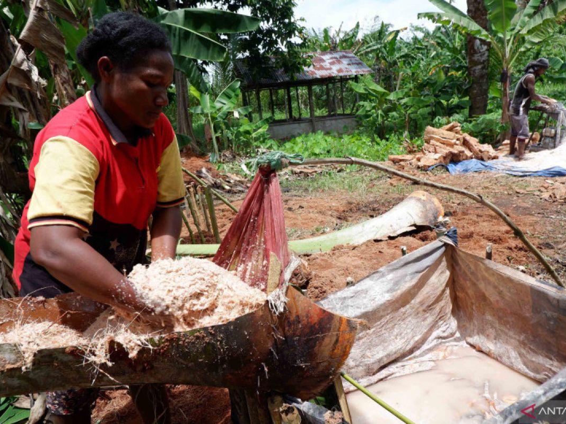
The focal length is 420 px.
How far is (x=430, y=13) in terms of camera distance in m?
8.95

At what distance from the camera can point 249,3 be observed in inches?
460

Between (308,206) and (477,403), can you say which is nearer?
(477,403)

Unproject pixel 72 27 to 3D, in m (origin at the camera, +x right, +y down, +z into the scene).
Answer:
(-1.28, -1.12, 2.55)

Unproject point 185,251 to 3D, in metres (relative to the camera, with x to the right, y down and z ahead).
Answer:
(-0.85, 0.34, 3.64)

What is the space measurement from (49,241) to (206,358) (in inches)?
21.1

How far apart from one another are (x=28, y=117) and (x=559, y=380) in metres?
2.77

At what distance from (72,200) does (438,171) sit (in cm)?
772

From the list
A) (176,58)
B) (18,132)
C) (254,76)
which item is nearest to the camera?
(18,132)

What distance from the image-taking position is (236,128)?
11.7m

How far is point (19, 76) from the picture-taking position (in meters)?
2.19

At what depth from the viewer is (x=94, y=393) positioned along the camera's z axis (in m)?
1.59

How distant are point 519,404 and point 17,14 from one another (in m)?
3.19

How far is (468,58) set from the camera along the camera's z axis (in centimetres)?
990

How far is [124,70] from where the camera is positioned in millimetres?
1337

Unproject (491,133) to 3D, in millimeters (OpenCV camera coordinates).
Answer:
(4975, -1867, 9861)

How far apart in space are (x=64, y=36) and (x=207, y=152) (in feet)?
31.4

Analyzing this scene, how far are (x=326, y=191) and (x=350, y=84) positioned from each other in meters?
5.46

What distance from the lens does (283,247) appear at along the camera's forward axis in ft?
5.40

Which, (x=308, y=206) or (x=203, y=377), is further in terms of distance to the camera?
(x=308, y=206)

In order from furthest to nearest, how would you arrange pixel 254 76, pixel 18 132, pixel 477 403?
1. pixel 254 76
2. pixel 18 132
3. pixel 477 403

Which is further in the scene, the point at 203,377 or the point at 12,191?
the point at 12,191

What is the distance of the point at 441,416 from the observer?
2.15 meters
